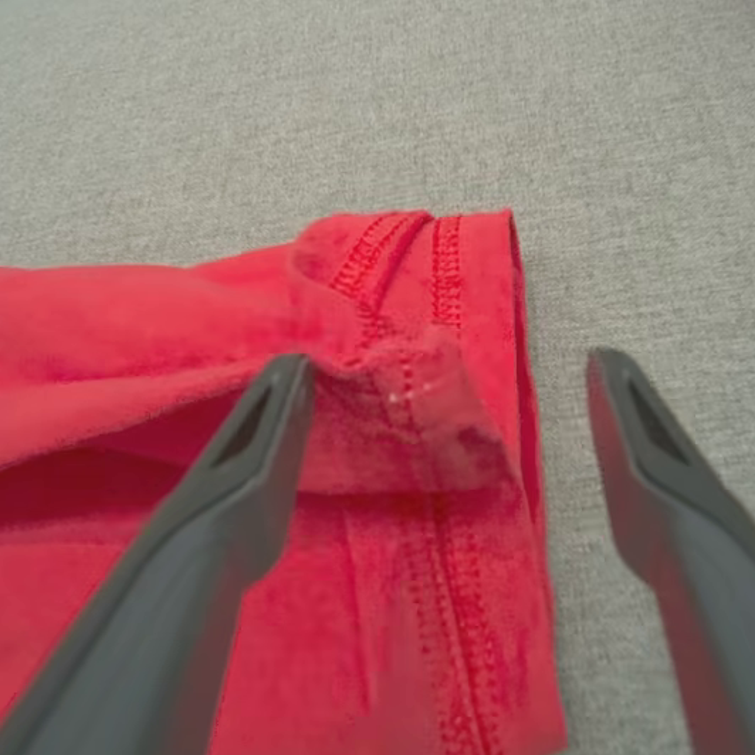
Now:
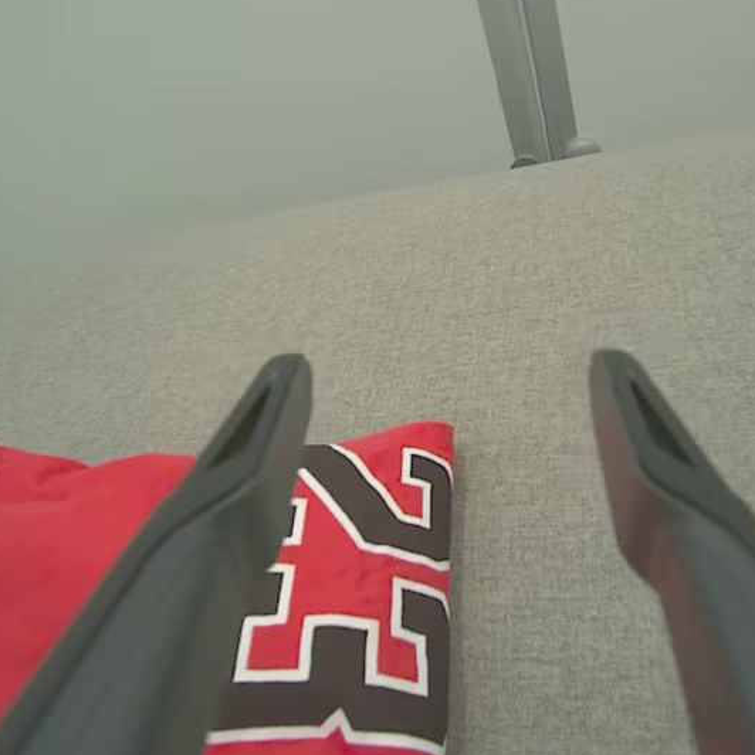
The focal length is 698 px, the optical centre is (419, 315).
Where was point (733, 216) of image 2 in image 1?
out of view
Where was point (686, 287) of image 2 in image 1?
[382, 42]
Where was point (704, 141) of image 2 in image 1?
out of view
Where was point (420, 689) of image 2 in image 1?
moved
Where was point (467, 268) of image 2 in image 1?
[160, 43]
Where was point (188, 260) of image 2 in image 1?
out of view
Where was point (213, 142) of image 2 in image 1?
out of view
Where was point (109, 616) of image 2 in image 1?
on the gripper
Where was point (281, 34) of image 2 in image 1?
out of view
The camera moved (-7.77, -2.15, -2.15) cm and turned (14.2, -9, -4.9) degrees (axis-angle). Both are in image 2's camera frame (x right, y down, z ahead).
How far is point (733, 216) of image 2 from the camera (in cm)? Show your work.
In image 1: out of view, so can't triangulate
Depth by eye ≈ 32.3 cm
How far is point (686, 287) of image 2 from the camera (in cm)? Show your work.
In image 1: (382, 42)
Lens distortion: small
With the camera's turn undone = (382, 42) rotated by (-14.2, 9, 4.9) degrees = (506, 229)
Parallax in x = 506 - 686 = -180 px
Pixels from centre = 506 - 419 = 87 px
Depth = (focal length * move right - pixels from centre * move ahead) / parallax = (698 * (-7.77) - 87 * (-2.15)) / (-180) = (-5423.46 - (-187.05)) / (-180) = -5236.41 / (-180) = 29.1 cm
